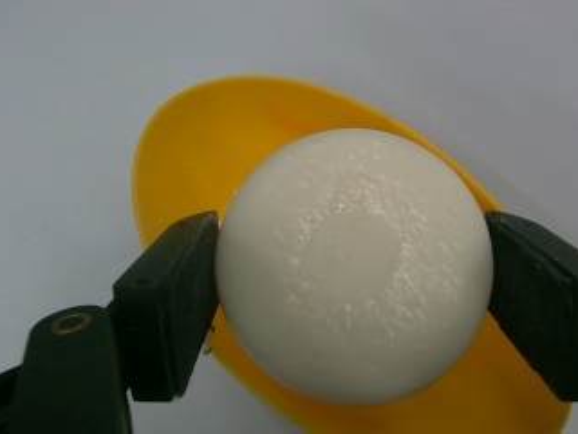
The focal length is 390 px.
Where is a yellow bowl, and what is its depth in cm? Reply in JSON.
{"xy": [214, 131], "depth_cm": 11.9}
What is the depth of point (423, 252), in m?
0.074
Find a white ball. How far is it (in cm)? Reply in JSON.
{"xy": [354, 255], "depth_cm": 7.4}
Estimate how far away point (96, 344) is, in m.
0.059
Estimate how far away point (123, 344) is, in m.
0.065
